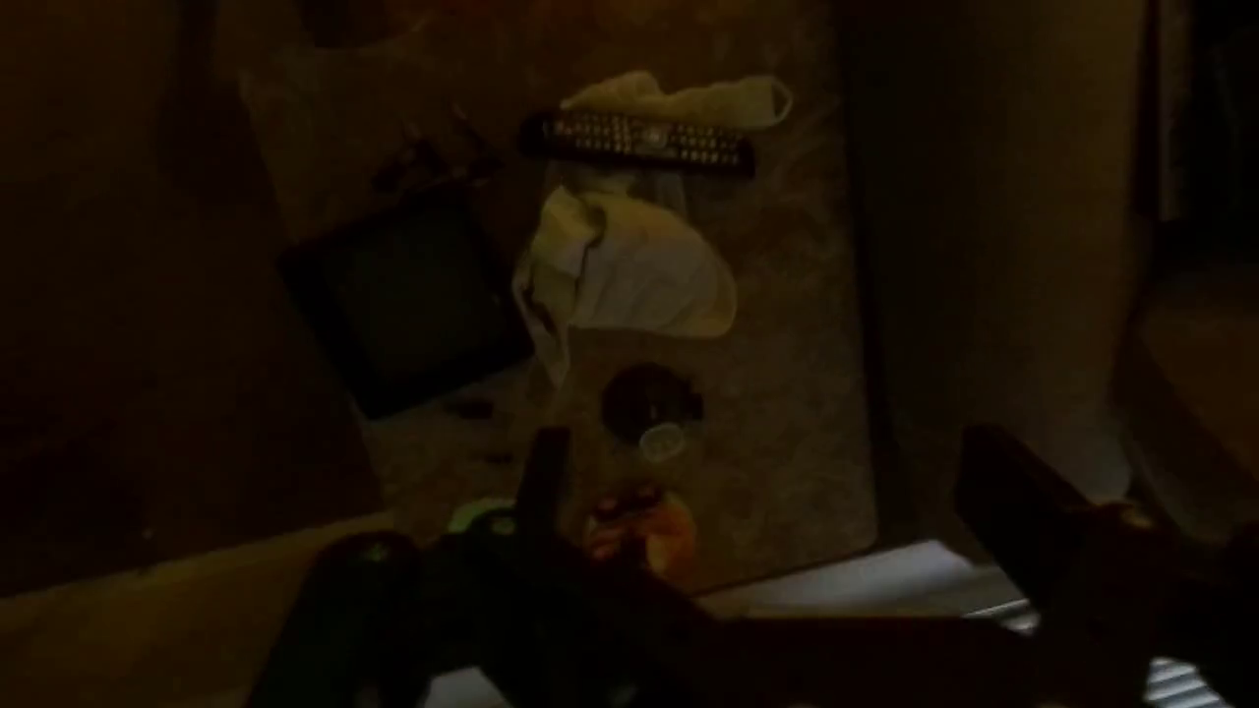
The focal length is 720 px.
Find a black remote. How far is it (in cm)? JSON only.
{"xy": [638, 143], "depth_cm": 61.3}
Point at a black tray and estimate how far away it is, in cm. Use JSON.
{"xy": [412, 306], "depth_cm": 69.2}
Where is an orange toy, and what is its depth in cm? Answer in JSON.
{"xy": [658, 530], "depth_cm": 74.6}
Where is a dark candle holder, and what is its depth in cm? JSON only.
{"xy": [638, 399], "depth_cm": 74.4}
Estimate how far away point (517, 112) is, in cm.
63.6
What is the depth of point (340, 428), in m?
1.279
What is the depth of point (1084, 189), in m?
0.525
